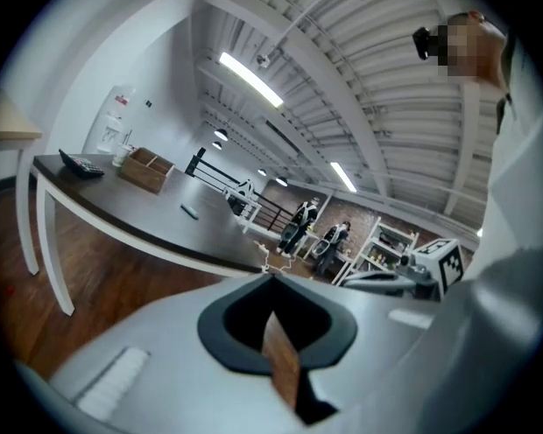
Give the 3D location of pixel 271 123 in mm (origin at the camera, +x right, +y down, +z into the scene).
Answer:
(-4, -2659, 3281)

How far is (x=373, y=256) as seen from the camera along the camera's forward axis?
2794mm

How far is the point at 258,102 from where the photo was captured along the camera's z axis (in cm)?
257.8

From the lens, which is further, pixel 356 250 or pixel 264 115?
pixel 356 250

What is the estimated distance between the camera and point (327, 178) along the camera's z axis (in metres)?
4.543

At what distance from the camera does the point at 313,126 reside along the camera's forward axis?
9.042 ft

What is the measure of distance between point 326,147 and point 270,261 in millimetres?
3344

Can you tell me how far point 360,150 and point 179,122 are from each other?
211.25 inches

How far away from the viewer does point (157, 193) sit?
0.436 metres

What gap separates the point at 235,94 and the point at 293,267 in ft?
16.184

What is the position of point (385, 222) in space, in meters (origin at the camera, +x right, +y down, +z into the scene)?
(3.373, 0.192, 3.217)

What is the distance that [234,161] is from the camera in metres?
5.277

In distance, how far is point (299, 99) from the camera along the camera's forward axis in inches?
83.33

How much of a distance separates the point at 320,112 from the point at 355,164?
5.991ft

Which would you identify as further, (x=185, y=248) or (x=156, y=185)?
(x=156, y=185)

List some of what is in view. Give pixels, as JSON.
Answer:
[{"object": "knife", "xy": [191, 211]}]

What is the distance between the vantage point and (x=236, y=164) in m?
5.344

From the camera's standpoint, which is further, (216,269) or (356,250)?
(356,250)
